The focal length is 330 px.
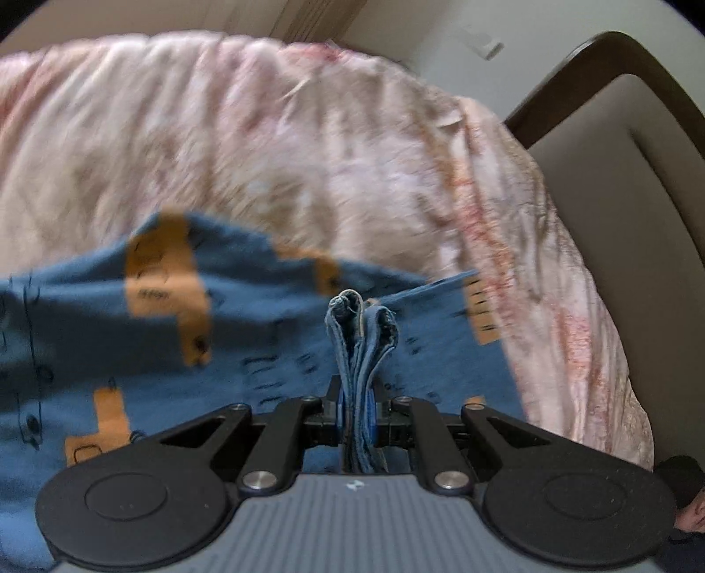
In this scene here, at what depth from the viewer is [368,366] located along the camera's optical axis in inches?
5.05

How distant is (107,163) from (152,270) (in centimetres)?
9.2

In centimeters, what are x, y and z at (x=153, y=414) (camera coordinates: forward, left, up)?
(13.3, 10.0, -5.4)

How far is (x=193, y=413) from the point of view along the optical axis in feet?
0.473

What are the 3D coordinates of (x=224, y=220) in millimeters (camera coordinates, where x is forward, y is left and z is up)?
(193, 85, 53)

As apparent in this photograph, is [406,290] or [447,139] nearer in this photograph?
[406,290]

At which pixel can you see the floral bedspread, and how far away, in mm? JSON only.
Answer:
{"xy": [309, 146], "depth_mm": 266}

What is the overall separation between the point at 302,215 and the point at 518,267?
290 mm

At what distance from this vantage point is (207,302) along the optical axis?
16.5 cm

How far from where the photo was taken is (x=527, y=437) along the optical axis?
0.240ft

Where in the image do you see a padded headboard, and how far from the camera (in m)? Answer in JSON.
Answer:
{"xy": [617, 185], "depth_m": 0.556}

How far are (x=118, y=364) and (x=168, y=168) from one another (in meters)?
0.134

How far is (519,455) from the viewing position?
64 mm

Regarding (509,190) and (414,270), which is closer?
(414,270)

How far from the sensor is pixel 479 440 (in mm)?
77

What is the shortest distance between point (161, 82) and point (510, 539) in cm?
33.9

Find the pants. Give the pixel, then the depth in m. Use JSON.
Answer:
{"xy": [110, 344], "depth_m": 0.128}

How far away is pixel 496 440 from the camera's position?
0.071 m

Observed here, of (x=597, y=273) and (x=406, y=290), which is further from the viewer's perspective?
(x=597, y=273)

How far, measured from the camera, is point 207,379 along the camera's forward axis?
15.5 centimetres
